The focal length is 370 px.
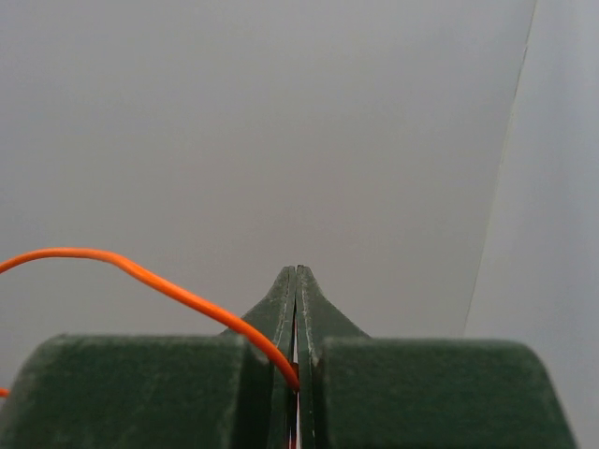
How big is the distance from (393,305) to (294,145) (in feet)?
1.050

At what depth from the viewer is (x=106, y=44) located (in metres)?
0.457

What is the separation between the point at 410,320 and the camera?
2.111 feet

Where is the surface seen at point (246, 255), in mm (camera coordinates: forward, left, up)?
(569, 82, -42)

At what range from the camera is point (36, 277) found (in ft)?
1.757

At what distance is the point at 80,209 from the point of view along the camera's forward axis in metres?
0.514

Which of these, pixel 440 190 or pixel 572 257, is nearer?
pixel 572 257

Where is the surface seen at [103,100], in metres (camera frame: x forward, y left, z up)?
(0.476, 0.256, 0.167)

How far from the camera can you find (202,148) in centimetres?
51.0

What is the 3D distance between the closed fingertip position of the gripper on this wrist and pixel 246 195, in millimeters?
402

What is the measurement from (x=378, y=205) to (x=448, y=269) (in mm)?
175

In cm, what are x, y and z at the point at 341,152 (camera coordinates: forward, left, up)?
(52.9, -5.9, 11.0)

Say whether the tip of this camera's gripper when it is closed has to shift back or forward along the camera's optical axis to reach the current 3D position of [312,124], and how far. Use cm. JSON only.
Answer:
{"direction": "forward", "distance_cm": 36.4}

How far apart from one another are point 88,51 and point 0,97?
0.127m

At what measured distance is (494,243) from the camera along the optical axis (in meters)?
0.569

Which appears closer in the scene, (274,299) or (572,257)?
(274,299)

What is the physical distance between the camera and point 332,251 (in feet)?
1.910

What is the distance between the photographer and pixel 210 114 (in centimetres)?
49.6

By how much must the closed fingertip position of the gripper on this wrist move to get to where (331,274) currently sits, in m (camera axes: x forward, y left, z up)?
(0.447, -0.053, -0.055)

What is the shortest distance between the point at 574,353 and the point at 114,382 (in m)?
0.546

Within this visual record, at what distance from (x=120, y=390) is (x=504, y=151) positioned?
0.605 m

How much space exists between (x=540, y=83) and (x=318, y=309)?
51.5 centimetres

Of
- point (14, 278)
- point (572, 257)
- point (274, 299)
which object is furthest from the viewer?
point (14, 278)

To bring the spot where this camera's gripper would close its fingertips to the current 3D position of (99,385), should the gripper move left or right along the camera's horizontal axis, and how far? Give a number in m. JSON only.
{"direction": "left", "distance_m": 0.016}

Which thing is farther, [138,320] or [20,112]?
[138,320]

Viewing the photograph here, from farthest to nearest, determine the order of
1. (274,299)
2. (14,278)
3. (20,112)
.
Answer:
1. (14,278)
2. (20,112)
3. (274,299)

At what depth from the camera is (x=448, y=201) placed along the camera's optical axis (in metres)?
0.567
